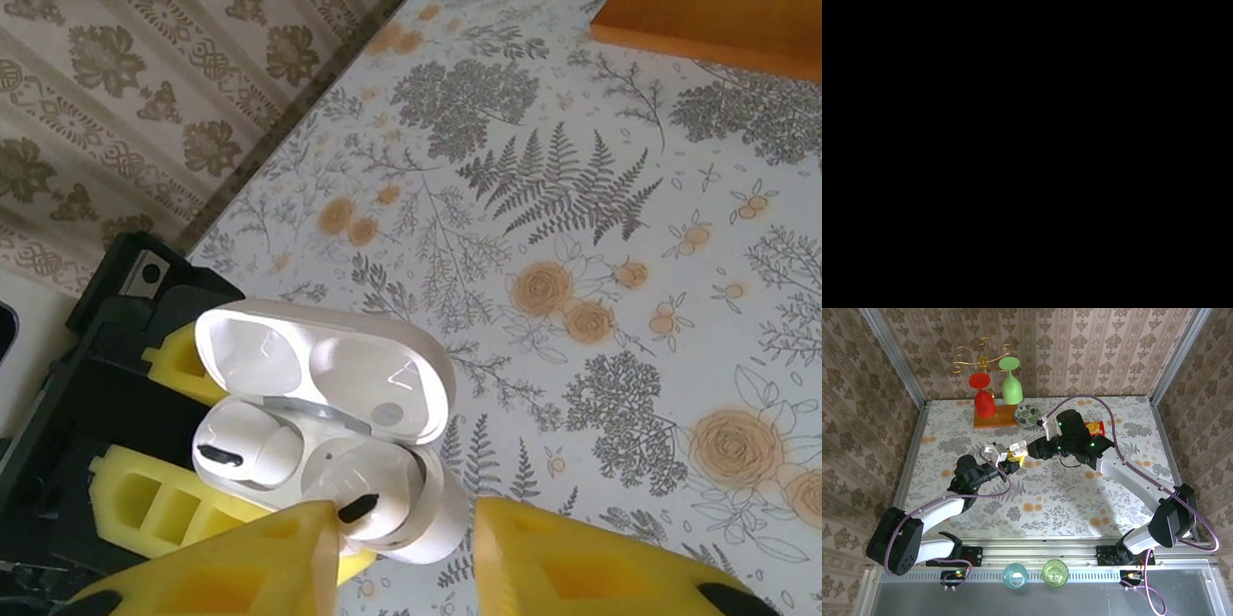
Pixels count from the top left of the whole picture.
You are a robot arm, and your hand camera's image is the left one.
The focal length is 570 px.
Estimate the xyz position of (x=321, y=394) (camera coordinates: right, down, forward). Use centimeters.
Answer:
(-1.7, 1.7, 10.9)

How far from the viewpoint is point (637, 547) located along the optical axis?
72 mm

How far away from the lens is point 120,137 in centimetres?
58.2

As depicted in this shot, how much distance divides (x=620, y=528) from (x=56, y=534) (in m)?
0.269

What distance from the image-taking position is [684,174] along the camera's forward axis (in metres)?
0.367

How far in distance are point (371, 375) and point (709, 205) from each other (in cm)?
32.1

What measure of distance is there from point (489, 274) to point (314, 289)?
163mm

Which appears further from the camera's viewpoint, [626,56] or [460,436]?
[626,56]

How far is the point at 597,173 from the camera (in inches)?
15.70

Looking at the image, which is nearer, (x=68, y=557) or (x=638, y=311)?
(x=68, y=557)

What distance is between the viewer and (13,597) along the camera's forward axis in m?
0.344

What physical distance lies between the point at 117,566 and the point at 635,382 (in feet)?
0.937

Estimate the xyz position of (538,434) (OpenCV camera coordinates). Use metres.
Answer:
(0.077, 0.077, 0.343)

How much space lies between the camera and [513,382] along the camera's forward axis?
0.365m

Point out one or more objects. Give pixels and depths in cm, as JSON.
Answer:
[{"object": "case", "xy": [423, 519], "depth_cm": 9.8}]

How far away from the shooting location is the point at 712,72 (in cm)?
38.7

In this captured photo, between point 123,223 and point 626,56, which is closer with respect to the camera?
point 626,56

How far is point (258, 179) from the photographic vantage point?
0.603 m
